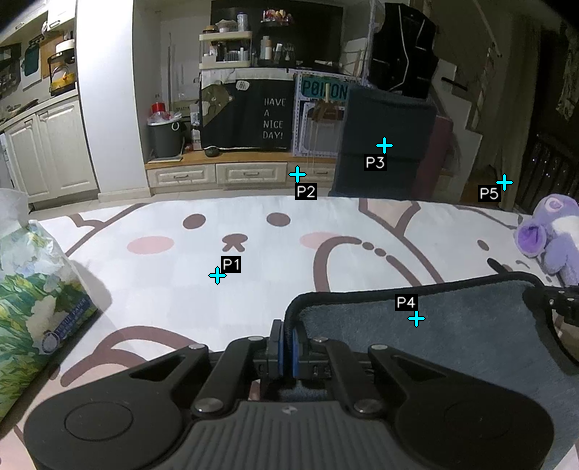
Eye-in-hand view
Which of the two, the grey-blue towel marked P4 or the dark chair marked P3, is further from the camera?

dark chair

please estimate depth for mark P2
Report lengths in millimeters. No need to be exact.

1812

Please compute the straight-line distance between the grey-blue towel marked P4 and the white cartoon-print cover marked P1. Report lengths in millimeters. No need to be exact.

159

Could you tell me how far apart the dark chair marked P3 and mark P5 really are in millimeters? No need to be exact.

2206

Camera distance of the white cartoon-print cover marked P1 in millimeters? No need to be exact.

216

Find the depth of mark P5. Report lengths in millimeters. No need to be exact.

2002

